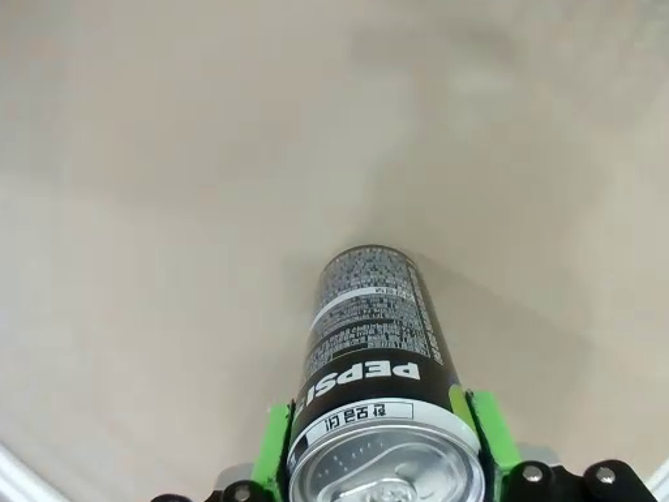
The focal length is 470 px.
Depth to pixel (227, 94), please. A rough figure will do. Don't use digits. -> twenty-four centimetres
Is pixel (244, 490) farther from the camera than pixel (549, 429), or is it the other way around? -> pixel (549, 429)
Tell me: pixel (30, 443) or pixel (227, 334), which is nearer the camera? -> pixel (227, 334)
Is it pixel (446, 385) or pixel (34, 419) that's farther from the camera? -> pixel (34, 419)
How far is pixel (227, 334) away from pixel (549, 429)? A rough figure will do. Don't use digits. -> twenty centimetres
How far apart are pixel (30, 443) and pixel (446, 385) in real space, point to point? A rough figure will do. Don't use digits. -> thirty-nine centimetres
